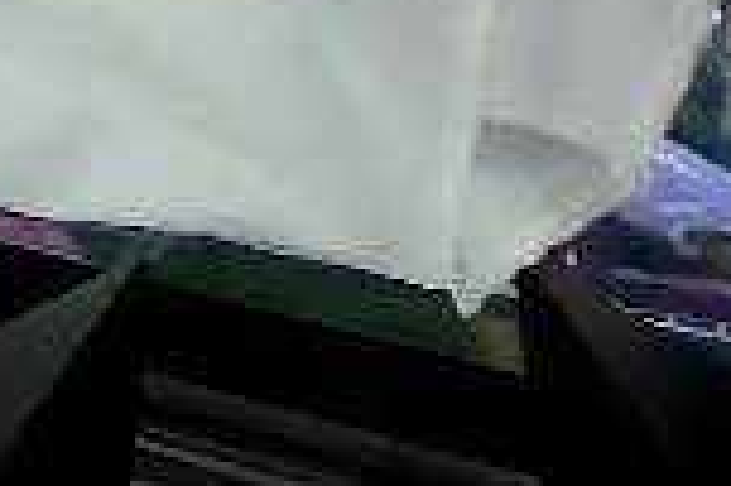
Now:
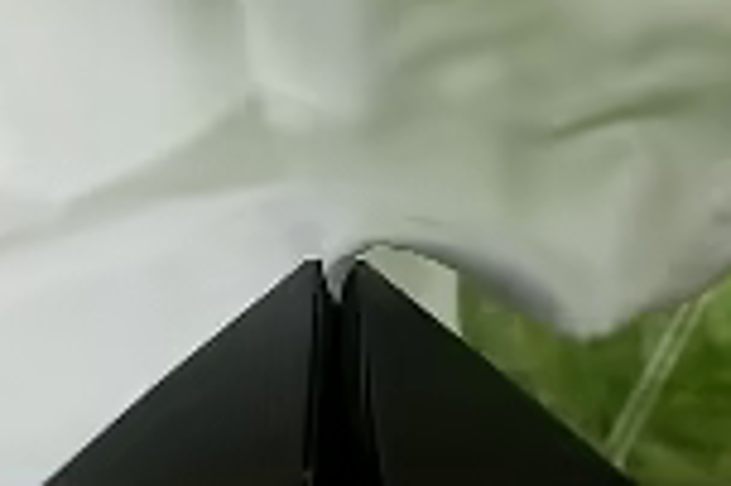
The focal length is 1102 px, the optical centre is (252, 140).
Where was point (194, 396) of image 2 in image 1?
on the gripper
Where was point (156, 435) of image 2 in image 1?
on the gripper
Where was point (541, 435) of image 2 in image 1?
on the gripper
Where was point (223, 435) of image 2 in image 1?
on the gripper
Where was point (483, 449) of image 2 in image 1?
on the gripper
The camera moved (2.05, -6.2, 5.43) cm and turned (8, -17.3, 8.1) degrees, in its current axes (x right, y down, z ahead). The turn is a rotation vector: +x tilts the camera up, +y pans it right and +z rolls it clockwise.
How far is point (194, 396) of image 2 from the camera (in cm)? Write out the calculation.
Same point in image 1: it moves with the camera, so can't triangulate
Depth by eye ≈ 12.2 cm
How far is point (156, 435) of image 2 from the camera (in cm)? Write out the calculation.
Same point in image 1: it moves with the camera, so can't triangulate
Depth by eye ≈ 11.2 cm
